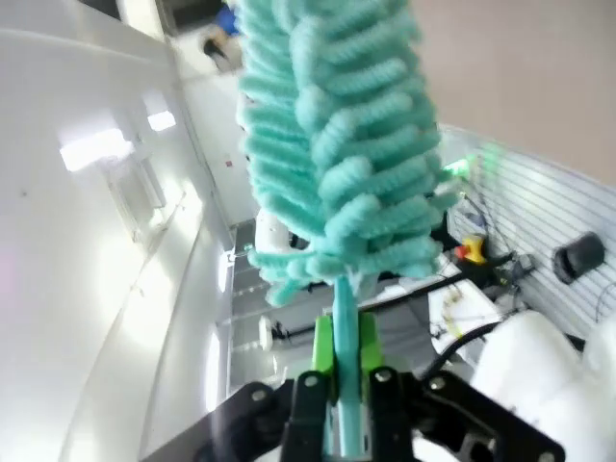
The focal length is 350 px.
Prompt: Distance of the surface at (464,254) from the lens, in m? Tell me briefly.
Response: The surface at (464,254) is at a depth of 1.017 m.

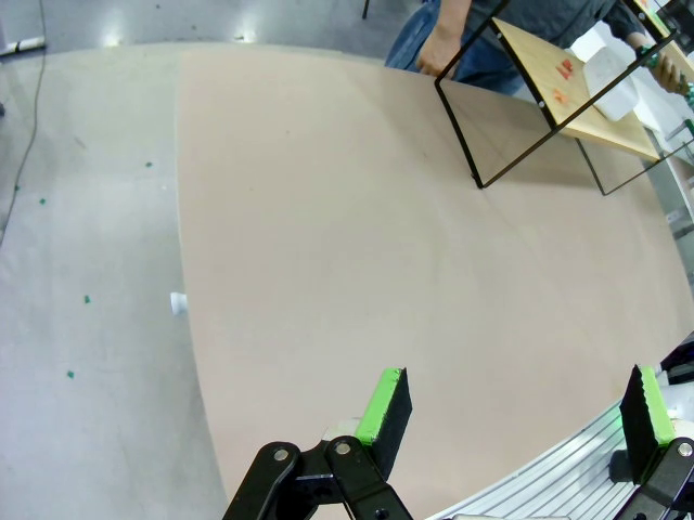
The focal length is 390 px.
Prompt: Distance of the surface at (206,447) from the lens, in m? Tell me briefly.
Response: The surface at (206,447) is at a depth of 0.946 m.

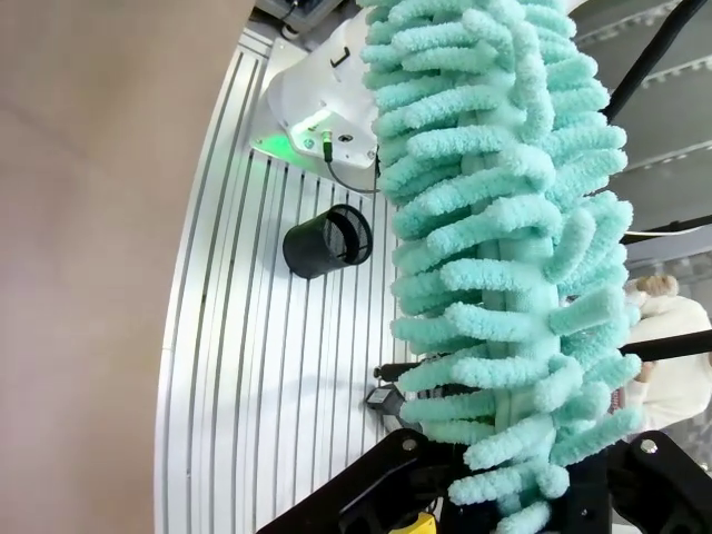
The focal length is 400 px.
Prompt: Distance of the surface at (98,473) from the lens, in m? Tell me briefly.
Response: The surface at (98,473) is at a depth of 0.169 m.

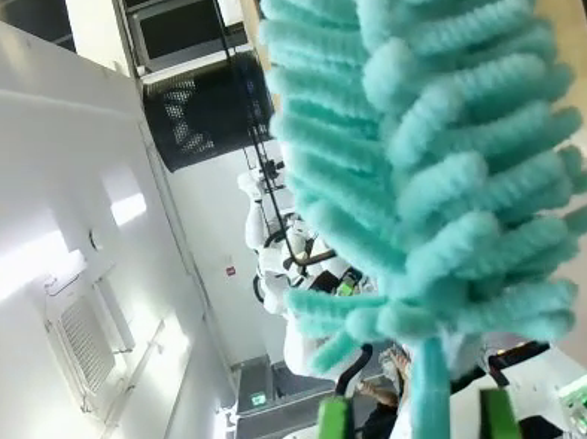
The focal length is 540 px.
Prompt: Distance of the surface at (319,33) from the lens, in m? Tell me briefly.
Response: The surface at (319,33) is at a depth of 0.114 m.

